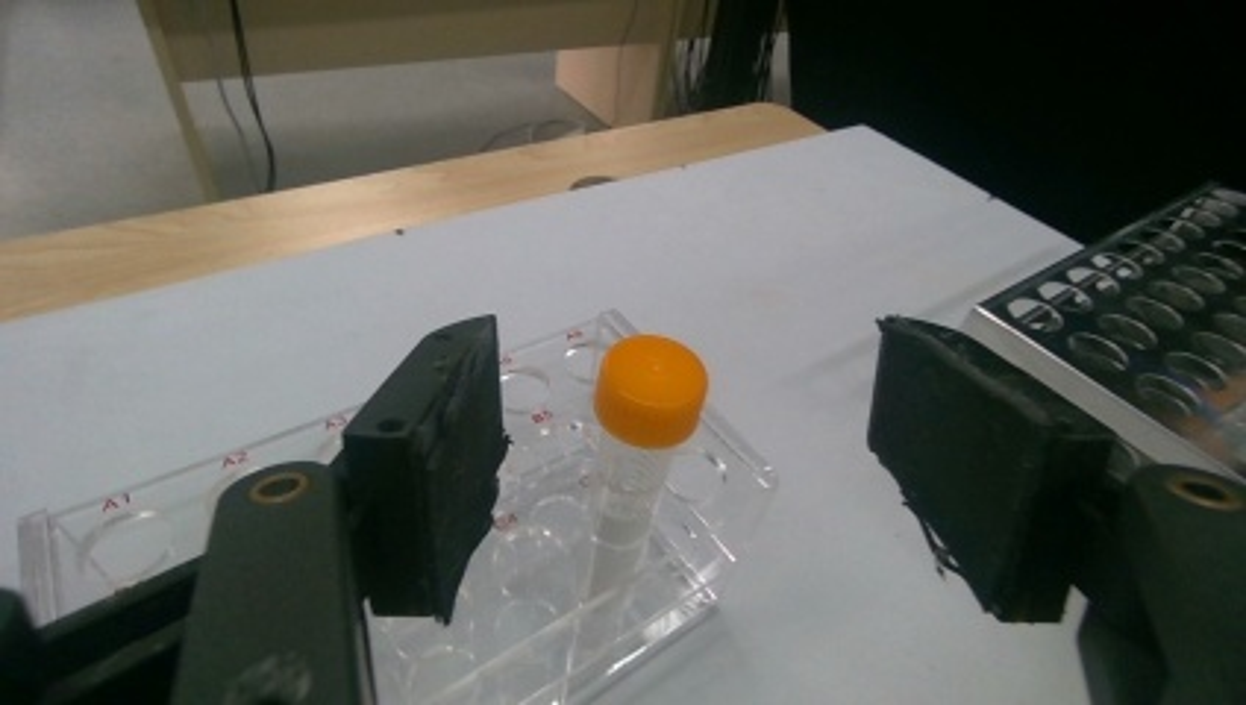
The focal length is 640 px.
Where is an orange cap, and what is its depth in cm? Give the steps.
Pixel: (650, 377)
Endpoints: (635, 445), (665, 337)
Size in the image = sqrt((665 - 635)**2 + (445 - 337)**2) = 112 px
True size ~ 2.2 cm
Distance from the camera = focal length * true size / size in the image = 640 * 2.2 / 112 = 12.6 cm
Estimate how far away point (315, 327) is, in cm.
28.9
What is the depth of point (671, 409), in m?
0.116
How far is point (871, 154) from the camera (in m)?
0.498
